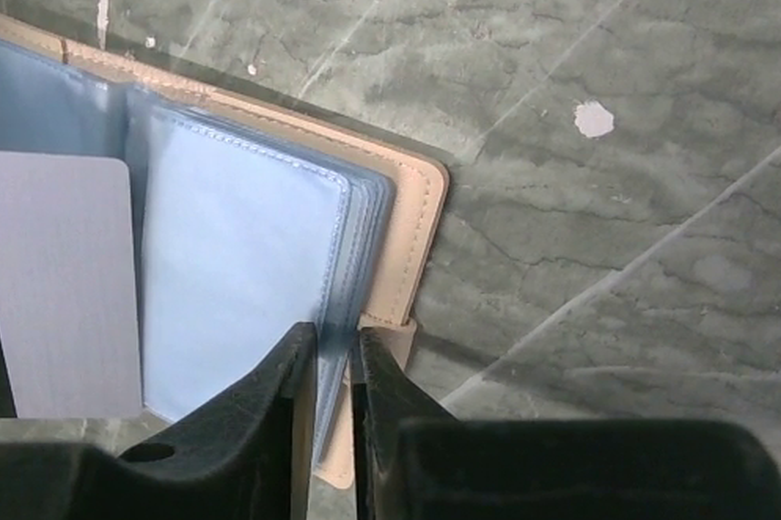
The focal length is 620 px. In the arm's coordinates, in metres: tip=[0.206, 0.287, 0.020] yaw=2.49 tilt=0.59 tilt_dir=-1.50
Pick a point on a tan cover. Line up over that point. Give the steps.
Tan cover: pixel (418, 176)
Spot straight below the gripper: (346, 332)
Gap right in the picture: about 0.013 m
Gap up in the picture: about 0.039 m
Picture right, in the arm's axes = (cos(yaw), sin(yaw)) = (cos(2.49), sin(2.49)) = (-0.795, 0.606)
Picture up, in the arm's axes = (-sin(yaw), cos(yaw)) = (-0.606, -0.795)
Move = gap right * picture right + gap up * picture up = 0.013 * (-0.795, 0.606) + 0.039 * (-0.606, -0.795) = (-0.034, -0.023) m
Goal = tip + move = (0.206, 0.287) + (-0.034, -0.023) = (0.172, 0.264) m
Distance to move = sqrt((-0.034)^2 + (-0.023)^2) = 0.041 m
Lined up to begin with (within 0.02 m)? 0.041 >= 0.02, so no
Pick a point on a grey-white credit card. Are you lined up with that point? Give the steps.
Grey-white credit card: pixel (30, 228)
Spot straight below the gripper: (346, 332)
Gap right in the picture: about -0.075 m
Gap up in the picture: about 0.023 m
Picture right, in the arm's axes = (cos(yaw), sin(yaw)) = (cos(2.49), sin(2.49)) = (-0.795, 0.606)
Picture up, in the arm's axes = (-sin(yaw), cos(yaw)) = (-0.606, -0.795)
Move = gap right * picture right + gap up * picture up = -0.075 * (-0.795, 0.606) + 0.023 * (-0.606, -0.795) = (0.046, -0.064) m
Goal = tip + move = (0.206, 0.287) + (0.046, -0.064) = (0.252, 0.223) m
Distance to move = sqrt(0.046^2 + (-0.064)^2) = 0.079 m
Lined up (within 0.02 m)? 0.079 >= 0.02, so no
